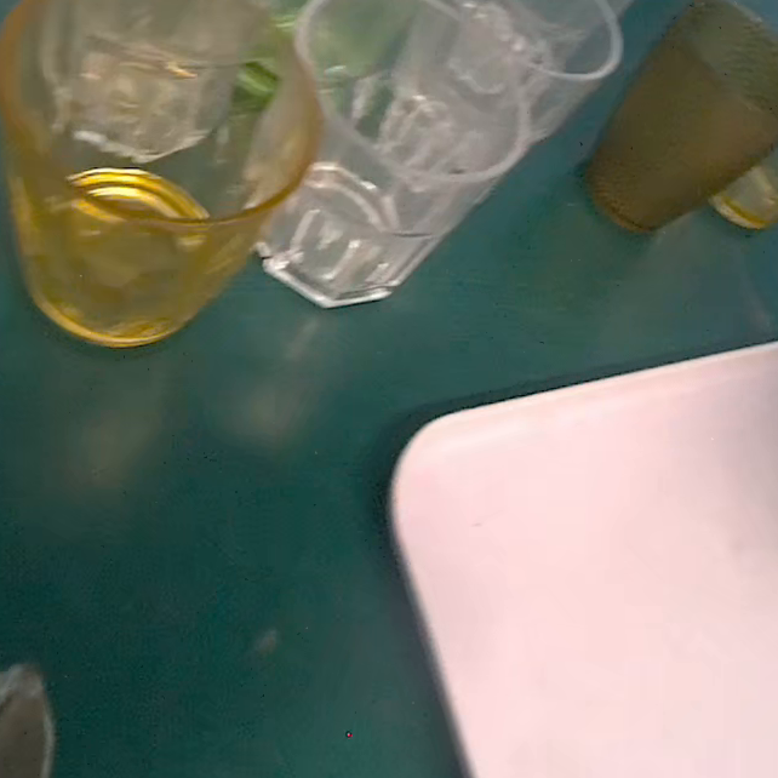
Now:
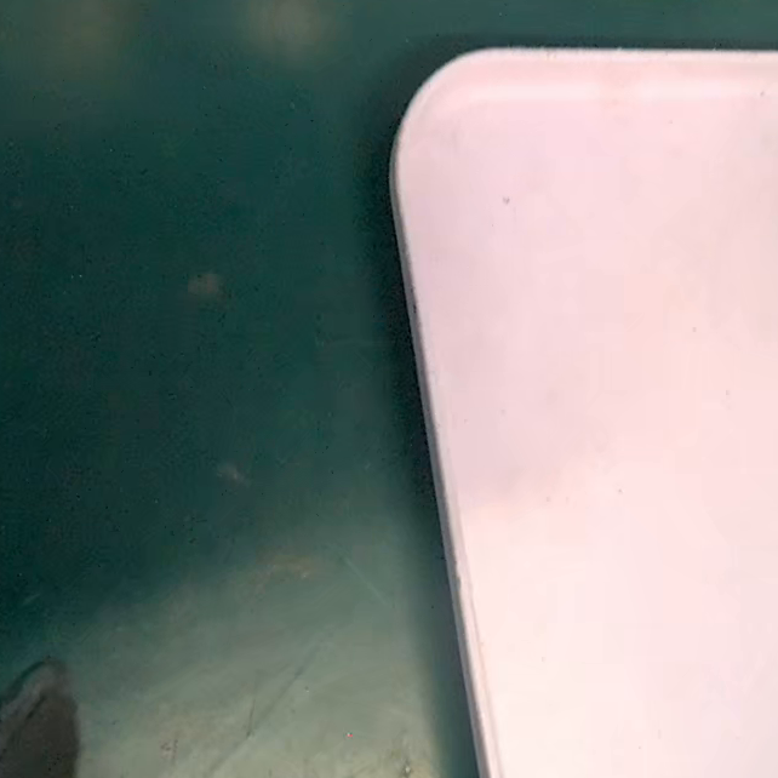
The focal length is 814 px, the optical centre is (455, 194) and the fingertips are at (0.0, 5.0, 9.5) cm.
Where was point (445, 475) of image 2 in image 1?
[469, 759]
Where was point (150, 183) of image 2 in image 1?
[215, 567]
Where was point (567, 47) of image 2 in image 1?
[503, 400]
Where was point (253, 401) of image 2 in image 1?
[312, 725]
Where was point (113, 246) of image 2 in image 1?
[194, 623]
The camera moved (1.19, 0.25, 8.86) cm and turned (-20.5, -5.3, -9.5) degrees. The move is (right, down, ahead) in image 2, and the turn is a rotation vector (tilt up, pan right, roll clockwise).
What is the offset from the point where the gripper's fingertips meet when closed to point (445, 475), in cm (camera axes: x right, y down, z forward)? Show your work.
Match in image 1: (469, 759)
Lens distortion: small, but non-square pixels can throw off triangulation
Estimated depth ≈ 19.0 cm
Right of the camera ≈ -0.2 cm
Down from the camera ≈ 6.1 cm
Offset = (right, down, depth) − fingertips = (-0.2, 6.1, 19.0) − (0.0, 5.0, 9.5) = (-0.2, 1.1, 9.5) cm
Would the fingertips close on that exact spot? no
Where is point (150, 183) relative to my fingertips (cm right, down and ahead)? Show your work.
Match in image 1: (215, 567)
Lens distortion: small
Without the rotation = (215, 567) rotated by (20.5, 5.3, 9.5) degrees = (282, 216)
Disparity in x = 282 − 150 = 132 px
Pixels from centre = 282 − 455 = -173 px
Depth = (focal length × move right − pixels from centre × move ahead) ÷ disparity = (814 × 1.19 − (-173) × 8.86) ÷ 132 = (968.66 − (-1532.78)) ÷ 132 = 2501.44 ÷ 132 = 19.0 cm
Right of the camera = (x − centre x) × depth ÷ focal length = (150 − 455) × 19.0 ÷ 814 = -7.1 cm
Down from the camera = (y − centre y) × depth ÷ focal length = (183 − 194) × 19.0 ÷ 814 = -0.3 cm
Offset = (right, down, depth) − fingertips = (-7.1, -0.3, 19.0) − (0.0, 5.0, 9.5) = (-7.1, -5.3, 9.5) cm
Would the fingertips close on that exact spot? no
